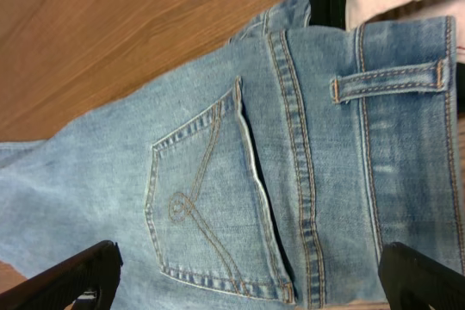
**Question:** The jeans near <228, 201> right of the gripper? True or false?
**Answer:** False

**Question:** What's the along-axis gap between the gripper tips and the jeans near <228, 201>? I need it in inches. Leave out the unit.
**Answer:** 4.7

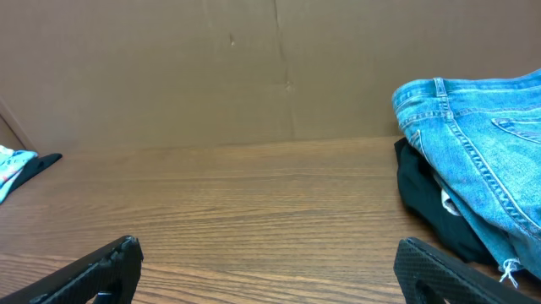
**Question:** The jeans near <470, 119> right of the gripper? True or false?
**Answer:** True

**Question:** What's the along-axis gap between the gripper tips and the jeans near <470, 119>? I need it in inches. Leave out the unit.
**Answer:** 10.6

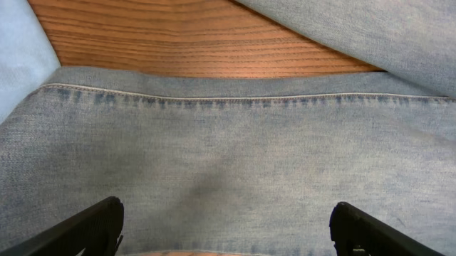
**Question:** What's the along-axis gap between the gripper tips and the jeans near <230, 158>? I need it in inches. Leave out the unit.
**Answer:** 5.0

